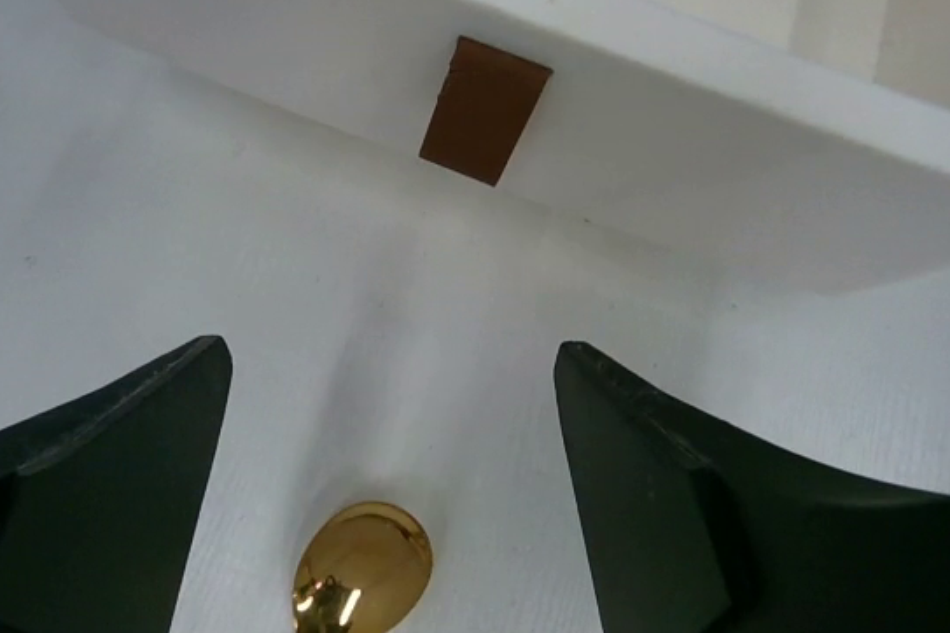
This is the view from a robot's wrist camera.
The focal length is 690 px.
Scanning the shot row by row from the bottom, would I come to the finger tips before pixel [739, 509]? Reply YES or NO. NO
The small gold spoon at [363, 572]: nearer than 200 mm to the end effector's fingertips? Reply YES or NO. YES
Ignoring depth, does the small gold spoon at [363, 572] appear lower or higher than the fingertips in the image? lower
